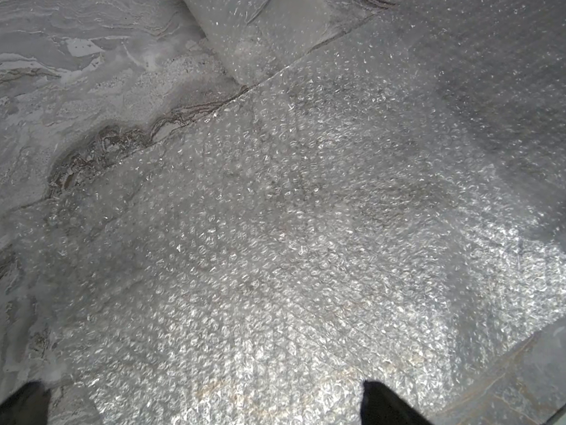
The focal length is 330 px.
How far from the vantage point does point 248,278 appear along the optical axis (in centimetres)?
27.9

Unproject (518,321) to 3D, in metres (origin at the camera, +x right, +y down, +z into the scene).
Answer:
(0.199, 0.090, 0.339)

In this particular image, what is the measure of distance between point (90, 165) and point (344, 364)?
27.2cm

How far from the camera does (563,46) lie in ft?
1.453

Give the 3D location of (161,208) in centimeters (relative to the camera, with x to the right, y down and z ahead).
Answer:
(-10.9, -0.4, 27.3)

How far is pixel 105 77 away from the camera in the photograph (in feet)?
0.948

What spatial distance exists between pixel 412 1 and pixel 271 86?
19.6 cm

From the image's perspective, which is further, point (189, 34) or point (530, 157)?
point (530, 157)

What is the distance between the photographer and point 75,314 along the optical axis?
231mm

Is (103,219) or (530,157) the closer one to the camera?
(103,219)

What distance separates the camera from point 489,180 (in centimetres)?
37.0

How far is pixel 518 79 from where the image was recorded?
1.357 feet

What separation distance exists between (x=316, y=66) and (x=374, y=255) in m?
0.185

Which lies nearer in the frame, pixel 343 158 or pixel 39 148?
pixel 39 148

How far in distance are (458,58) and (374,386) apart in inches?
15.50

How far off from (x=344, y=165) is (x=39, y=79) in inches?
11.91

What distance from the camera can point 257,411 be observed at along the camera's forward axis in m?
0.255

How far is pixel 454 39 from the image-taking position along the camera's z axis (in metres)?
0.409

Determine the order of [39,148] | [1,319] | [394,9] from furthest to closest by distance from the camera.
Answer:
[394,9], [39,148], [1,319]

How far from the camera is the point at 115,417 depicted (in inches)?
8.76

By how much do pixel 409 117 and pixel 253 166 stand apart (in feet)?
0.549

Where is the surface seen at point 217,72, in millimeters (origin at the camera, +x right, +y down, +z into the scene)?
(-68, -131, 323)

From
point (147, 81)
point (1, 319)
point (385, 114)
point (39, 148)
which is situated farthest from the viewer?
point (385, 114)
